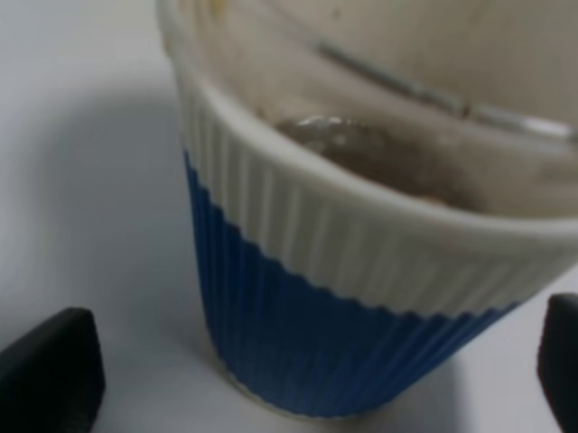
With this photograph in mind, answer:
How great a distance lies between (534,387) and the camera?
0.13 m

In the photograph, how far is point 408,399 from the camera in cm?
12.2

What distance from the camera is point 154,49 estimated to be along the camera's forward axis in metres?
0.20

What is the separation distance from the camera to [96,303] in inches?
4.82

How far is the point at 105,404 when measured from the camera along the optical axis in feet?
0.35

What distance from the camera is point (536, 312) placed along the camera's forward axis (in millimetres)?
148

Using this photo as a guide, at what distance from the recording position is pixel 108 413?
107mm
